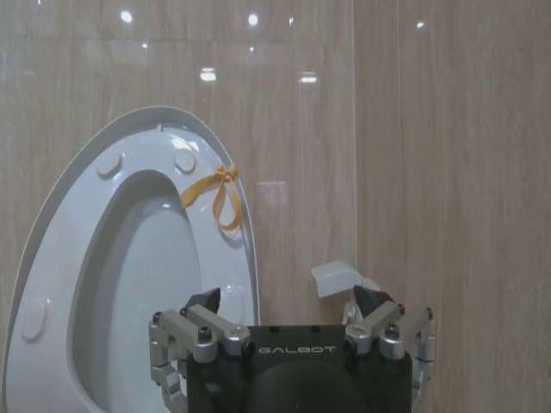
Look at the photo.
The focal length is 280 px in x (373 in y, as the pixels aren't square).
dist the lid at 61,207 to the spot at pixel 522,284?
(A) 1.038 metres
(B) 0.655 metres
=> B
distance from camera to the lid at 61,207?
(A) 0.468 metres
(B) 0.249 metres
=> A
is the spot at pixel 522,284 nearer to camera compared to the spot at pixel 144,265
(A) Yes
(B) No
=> A
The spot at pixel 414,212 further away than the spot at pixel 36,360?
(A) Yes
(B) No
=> A
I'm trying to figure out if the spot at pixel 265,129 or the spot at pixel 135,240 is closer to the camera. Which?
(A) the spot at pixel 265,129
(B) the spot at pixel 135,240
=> B
